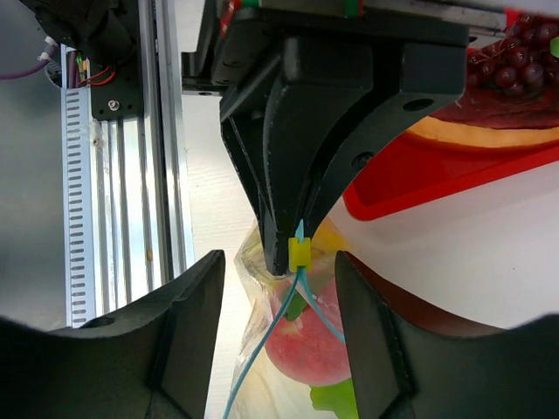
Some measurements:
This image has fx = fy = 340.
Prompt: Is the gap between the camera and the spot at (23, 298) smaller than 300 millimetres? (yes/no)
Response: no

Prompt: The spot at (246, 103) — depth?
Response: ~120 millimetres

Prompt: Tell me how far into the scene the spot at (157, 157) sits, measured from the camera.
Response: ~449 millimetres

